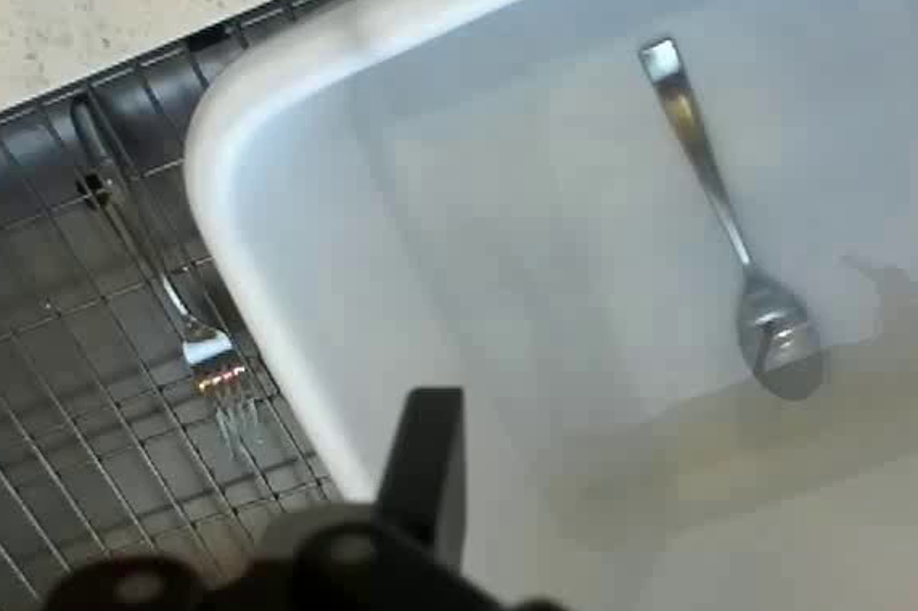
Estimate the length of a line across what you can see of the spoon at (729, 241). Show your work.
True size ≈ 20.0 cm
Edge pixels: (638, 58), (806, 396)
Size in pixels = √((806 - 638)² + (396 - 58)²) = 377 px
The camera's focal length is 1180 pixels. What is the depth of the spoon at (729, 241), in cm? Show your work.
Depth = focal length × true size / size in pixels = 1180 × 20.0 / 377 = 62.6 cm
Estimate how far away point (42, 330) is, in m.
0.640
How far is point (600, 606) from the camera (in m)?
0.617
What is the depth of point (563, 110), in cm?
57.1
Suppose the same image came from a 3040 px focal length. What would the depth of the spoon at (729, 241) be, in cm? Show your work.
Depth = focal length × true size / size in pixels = 3040 × 20.0 / 377 = 161.3 cm
